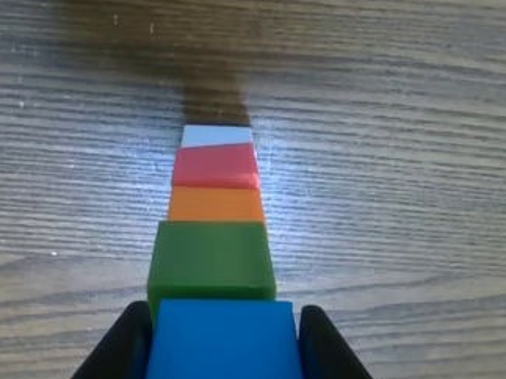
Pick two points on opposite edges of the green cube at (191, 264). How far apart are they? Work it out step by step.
True span: about 2.5 cm
Edge pixels: (149, 272), (268, 251)
Apparent span = sqrt((268 - 149)^2 + (272 - 251)^2) = 121 px
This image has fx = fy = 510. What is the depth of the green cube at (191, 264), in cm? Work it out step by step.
Depth = focal length * true span / apparent span = 510 * 2.5 / 121 = 10.5 cm
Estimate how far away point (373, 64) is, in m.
0.189
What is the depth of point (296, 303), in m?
0.228
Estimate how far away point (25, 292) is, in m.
0.223
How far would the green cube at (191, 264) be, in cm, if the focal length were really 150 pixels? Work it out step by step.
Depth = focal length * true span / apparent span = 150 * 2.5 / 121 = 3.1 cm
